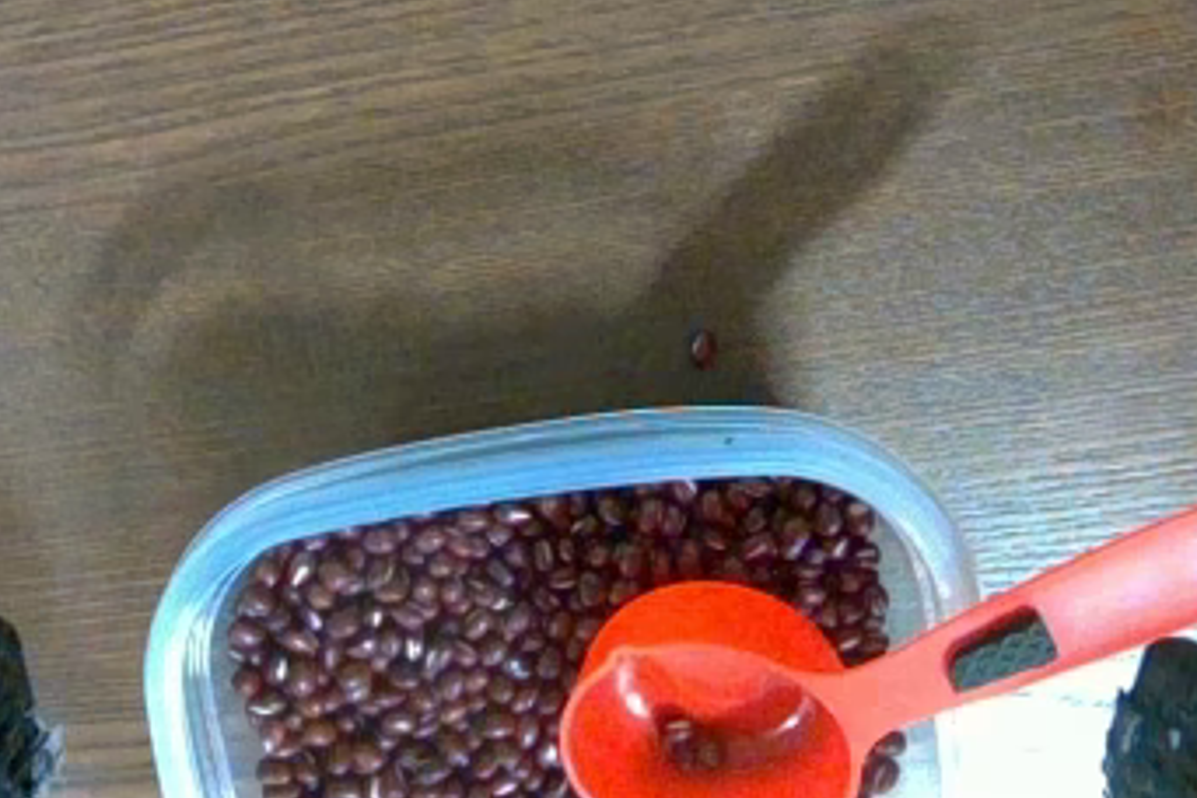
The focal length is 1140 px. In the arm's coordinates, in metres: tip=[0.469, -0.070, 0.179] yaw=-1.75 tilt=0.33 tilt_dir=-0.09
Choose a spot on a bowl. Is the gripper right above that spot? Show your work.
Bowl: at (649, 446)
Going straight down, the gripper lands at: (616, 335)
Gap right in the image ≈ 0.008 m
Gap up in the image ≈ -0.009 m
Image right, in the arm's axes = (cos(yaw), sin(yaw)) = (cos(-1.75), sin(-1.75)) = (-0.178, -0.984)
Image up, in the arm's axes = (-sin(yaw), cos(yaw)) = (0.984, -0.178)
Move = gap right × image right + gap up × image up = 0.008 × (-0.178, -0.984) + (-0.009) × (0.984, -0.178) = (-0.010, -0.006) m
Goal = tip + move = (0.469, -0.070) + (-0.010, -0.006) = (0.459, -0.076) m
Distance to move = √((-0.010)² + (-0.006)²) = 0.012 m
Lined up (within 0.02 m)? 0.012 < 0.02, so yes
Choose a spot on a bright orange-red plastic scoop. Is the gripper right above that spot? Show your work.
Bright orange-red plastic scoop: at (705, 656)
Going straight down, the gripper lands at: (616, 335)
Gap right in the image ≈ 0.020 m
Gap up in the image ≈ -0.060 m
Image right, in the arm's axes = (cos(yaw), sin(yaw)) = (cos(-1.75), sin(-1.75)) = (-0.178, -0.984)
Image up, in the arm's axes = (-sin(yaw), cos(yaw)) = (0.984, -0.178)
Move = gap right × image right + gap up × image up = 0.020 × (-0.178, -0.984) + (-0.060) × (0.984, -0.178) = (-0.063, -0.009) m
Goal = tip + move = (0.469, -0.070) + (-0.063, -0.009) = (0.406, -0.079) m
Distance to move = √((-0.063)² + (-0.009)²) = 0.064 m
Lined up (within 0.02 m)? 0.064 ≥ 0.02, so no
